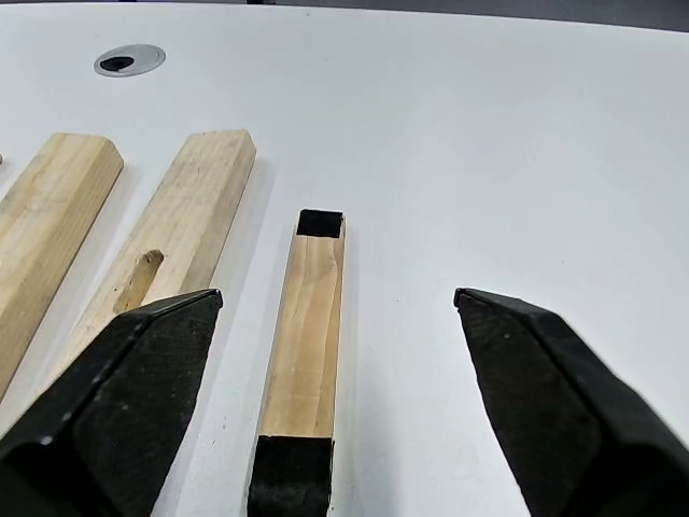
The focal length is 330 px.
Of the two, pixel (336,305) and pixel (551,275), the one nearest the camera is pixel (336,305).
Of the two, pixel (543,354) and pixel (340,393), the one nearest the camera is pixel (543,354).
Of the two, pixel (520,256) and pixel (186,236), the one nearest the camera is pixel (186,236).
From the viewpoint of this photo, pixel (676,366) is 5.7 inches away.
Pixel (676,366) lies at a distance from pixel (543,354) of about 5.6 inches.
